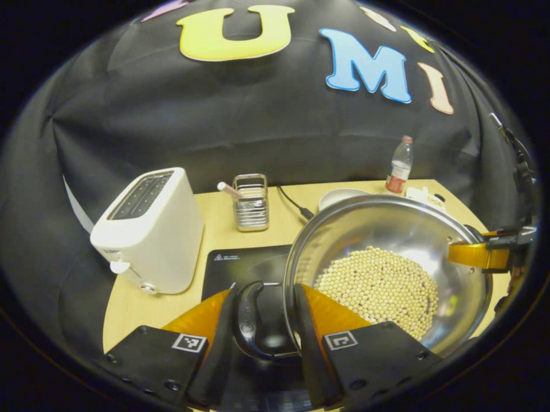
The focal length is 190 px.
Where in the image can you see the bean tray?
(425, 196)

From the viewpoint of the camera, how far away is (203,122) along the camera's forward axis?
0.416 metres

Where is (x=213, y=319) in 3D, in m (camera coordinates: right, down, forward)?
(-0.037, 0.081, 0.090)

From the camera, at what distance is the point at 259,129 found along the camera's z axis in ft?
1.537

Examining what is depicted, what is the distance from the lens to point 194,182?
52.9 centimetres

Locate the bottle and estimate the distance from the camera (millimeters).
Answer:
(399, 173), 449 millimeters

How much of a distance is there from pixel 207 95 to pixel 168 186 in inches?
11.83

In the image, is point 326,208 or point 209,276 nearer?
point 326,208

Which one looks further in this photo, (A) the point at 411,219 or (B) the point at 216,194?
(B) the point at 216,194

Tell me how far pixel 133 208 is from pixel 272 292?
253 millimetres

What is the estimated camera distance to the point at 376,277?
193mm

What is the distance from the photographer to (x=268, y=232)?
1.394ft

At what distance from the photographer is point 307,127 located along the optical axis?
0.492m

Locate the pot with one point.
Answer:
(388,269)

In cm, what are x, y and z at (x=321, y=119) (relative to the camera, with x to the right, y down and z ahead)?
(14.2, -29.4, 48.1)

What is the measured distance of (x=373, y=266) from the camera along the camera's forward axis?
0.683 feet

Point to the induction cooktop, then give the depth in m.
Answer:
(246, 266), 0.279 m

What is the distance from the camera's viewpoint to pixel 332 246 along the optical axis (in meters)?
0.218

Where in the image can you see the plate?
(340,196)

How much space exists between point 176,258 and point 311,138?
1.649 ft

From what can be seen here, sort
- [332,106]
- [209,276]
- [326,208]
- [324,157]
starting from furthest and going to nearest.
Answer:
[324,157]
[332,106]
[209,276]
[326,208]

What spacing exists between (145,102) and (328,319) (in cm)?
59.0
